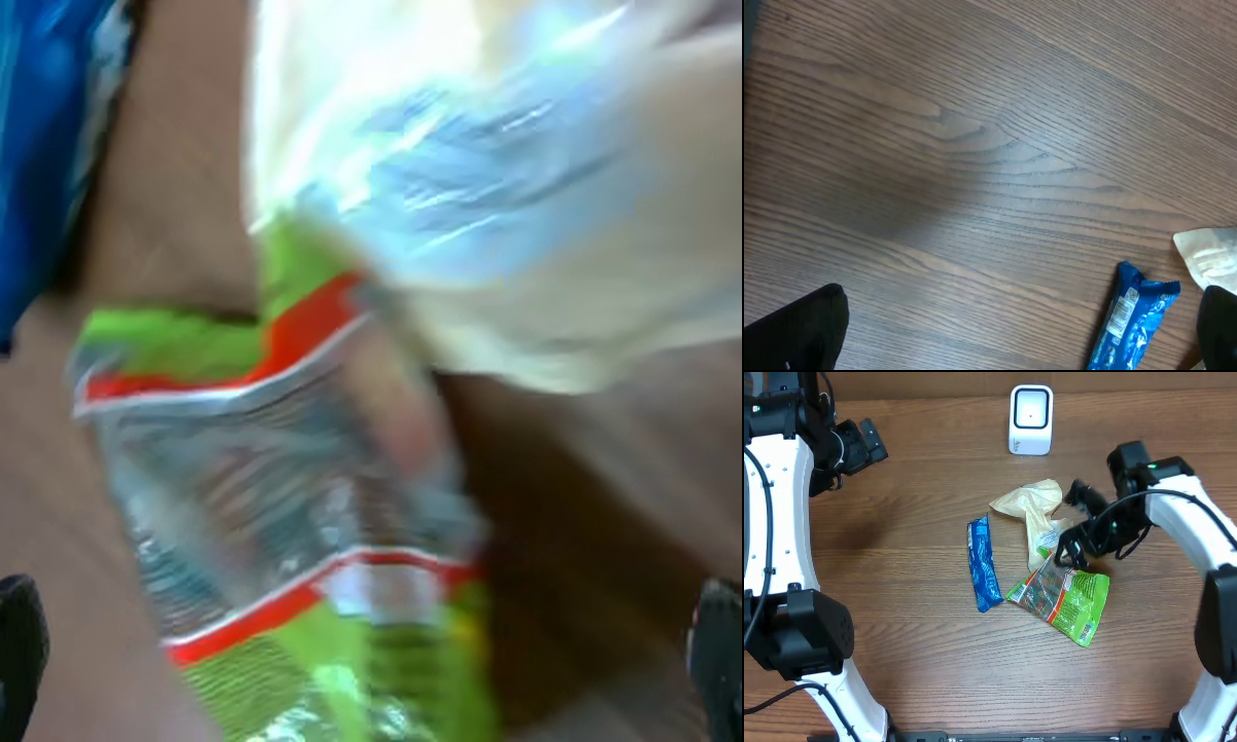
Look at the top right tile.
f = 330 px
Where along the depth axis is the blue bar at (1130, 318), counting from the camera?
about 0.299 m
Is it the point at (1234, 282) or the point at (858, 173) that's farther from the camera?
the point at (1234, 282)
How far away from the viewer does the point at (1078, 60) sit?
about 0.295 m
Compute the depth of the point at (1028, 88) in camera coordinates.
about 0.293 m
